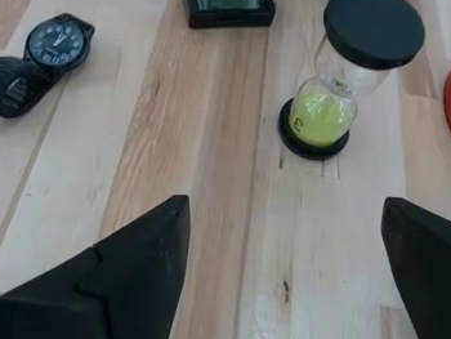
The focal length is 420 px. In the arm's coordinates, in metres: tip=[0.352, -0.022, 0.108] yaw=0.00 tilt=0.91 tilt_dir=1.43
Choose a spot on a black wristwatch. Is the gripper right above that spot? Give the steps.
Black wristwatch: at (35, 62)
Where the gripper would land: (223, 301)
Gap right in the picture ≈ -0.118 m
Gap up in the picture ≈ 0.126 m
Picture right, in the arm's axes = (cos(yaw), sin(yaw)) = (cos(0.00), sin(0.00)) = (1.000, 0.000)
Picture up, in the arm's axes = (-sin(yaw), cos(yaw)) = (0.000, 1.000)
Move = gap right × picture right + gap up × picture up = -0.118 × (1.000, 0.000) + 0.126 × (0.000, 1.000) = (-0.118, 0.126) m
New position = tip + move = (0.352, -0.022) + (-0.118, 0.126) = (0.234, 0.104) m
Distance to move = √((-0.118)² + 0.126²) = 0.173 m
Lined up (within 0.02 m)? 0.173 ≥ 0.02, so no
